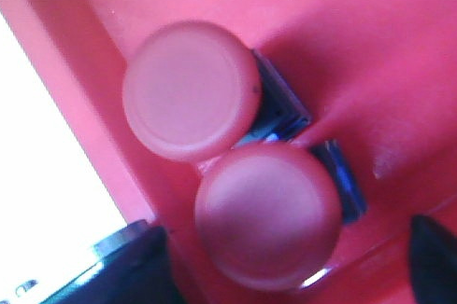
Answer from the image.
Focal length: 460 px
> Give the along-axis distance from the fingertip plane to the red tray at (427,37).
~8.5 centimetres
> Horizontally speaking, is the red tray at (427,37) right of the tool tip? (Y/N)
Y
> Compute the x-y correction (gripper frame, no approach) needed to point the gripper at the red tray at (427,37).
right 5.3 centimetres, then up 4.2 centimetres
